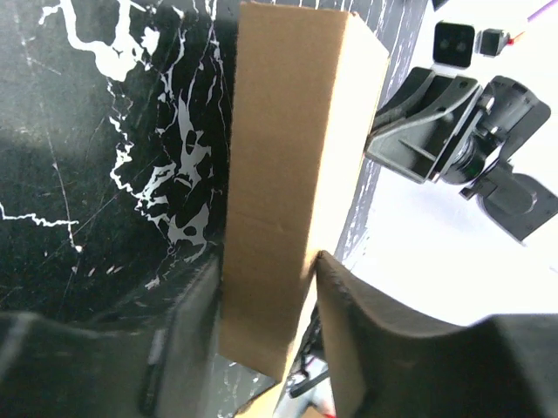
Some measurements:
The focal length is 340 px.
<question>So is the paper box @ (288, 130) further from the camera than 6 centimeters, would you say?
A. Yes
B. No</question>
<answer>A. Yes</answer>
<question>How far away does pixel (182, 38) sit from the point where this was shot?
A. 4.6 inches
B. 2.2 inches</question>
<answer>A. 4.6 inches</answer>
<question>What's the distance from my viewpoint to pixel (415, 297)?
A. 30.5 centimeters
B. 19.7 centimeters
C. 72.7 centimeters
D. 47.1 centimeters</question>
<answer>C. 72.7 centimeters</answer>
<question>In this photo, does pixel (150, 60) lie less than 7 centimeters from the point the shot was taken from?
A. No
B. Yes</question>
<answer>A. No</answer>
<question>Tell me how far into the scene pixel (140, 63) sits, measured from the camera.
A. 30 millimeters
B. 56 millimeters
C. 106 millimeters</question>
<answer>C. 106 millimeters</answer>
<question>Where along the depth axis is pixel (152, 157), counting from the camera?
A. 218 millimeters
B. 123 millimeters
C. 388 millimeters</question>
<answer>B. 123 millimeters</answer>
